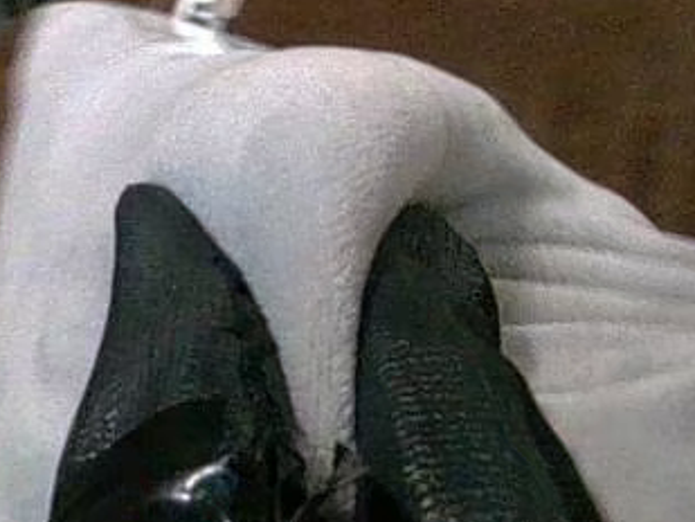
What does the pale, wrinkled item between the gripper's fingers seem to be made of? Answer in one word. Fabric
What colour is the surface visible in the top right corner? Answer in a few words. Dark brown
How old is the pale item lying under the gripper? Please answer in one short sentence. I can't tell its age from a photo.
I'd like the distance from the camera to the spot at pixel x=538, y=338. 11.4 centimeters
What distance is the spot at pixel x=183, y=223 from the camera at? 7.7 centimeters
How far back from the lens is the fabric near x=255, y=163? 7.6 centimeters
